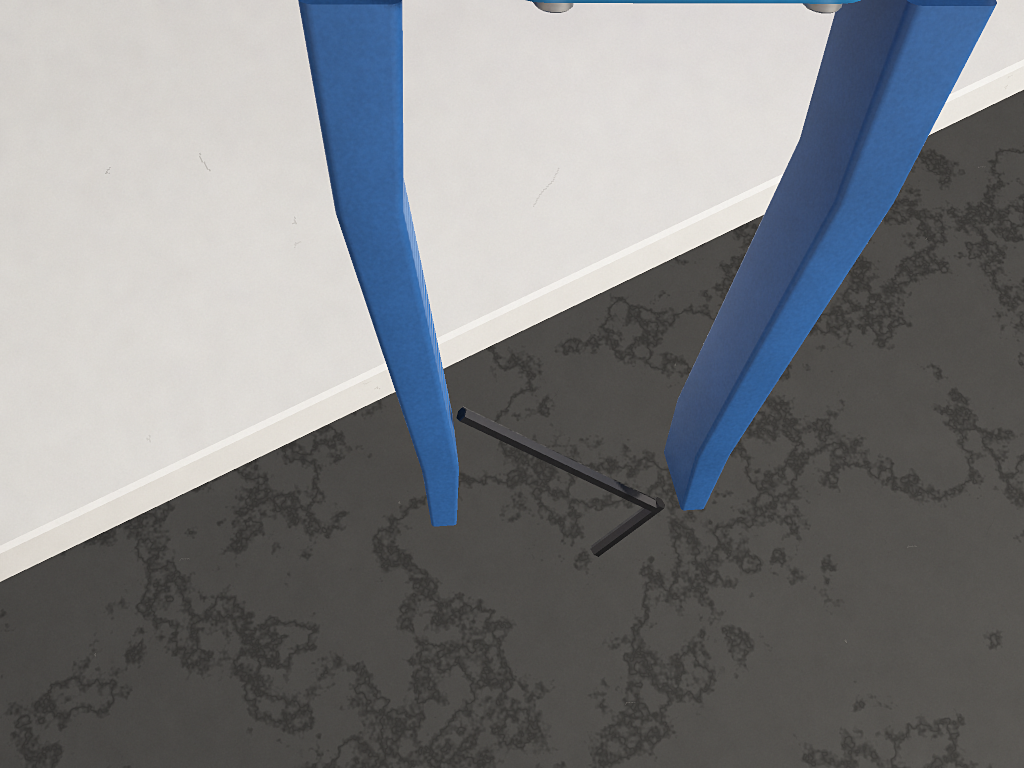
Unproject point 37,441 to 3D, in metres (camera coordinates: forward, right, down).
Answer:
(0.397, -0.177, 0.021)

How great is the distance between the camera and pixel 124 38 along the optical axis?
461 millimetres

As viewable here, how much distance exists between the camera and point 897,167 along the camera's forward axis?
0.166 meters

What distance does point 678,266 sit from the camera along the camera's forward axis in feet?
4.568

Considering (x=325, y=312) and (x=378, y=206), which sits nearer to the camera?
(x=378, y=206)

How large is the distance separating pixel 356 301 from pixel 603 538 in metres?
0.202

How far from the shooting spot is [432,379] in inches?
7.41

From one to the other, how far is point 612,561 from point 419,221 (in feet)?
2.906

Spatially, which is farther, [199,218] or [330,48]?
[199,218]

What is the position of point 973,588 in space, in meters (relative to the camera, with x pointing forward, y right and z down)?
(1.247, 0.540, 0.239)

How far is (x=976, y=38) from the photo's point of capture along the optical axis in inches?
5.93

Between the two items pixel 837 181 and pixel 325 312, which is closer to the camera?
pixel 837 181

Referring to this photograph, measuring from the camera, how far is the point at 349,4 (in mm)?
135

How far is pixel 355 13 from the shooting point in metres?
0.136

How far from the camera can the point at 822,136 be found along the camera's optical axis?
175 mm

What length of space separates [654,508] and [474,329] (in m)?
0.192

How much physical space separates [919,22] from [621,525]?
0.130m
